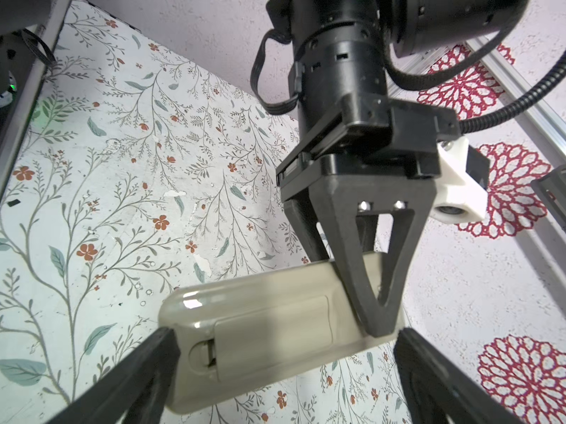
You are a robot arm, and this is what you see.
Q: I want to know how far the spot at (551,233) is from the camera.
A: approx. 46.8 cm
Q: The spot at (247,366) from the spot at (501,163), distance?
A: approx. 69.6 cm
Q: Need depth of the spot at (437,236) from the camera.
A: approx. 61.5 cm
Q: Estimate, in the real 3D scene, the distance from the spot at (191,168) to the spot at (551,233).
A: approx. 69.6 cm
